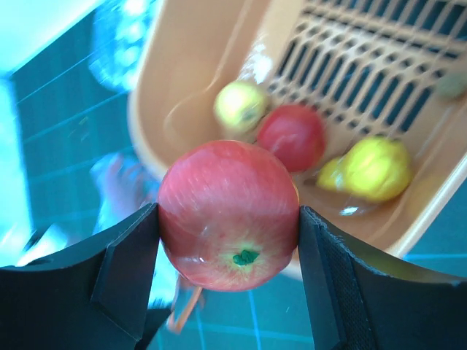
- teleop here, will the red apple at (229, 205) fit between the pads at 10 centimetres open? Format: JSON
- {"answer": true}
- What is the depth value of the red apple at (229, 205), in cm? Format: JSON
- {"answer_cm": 12.0}
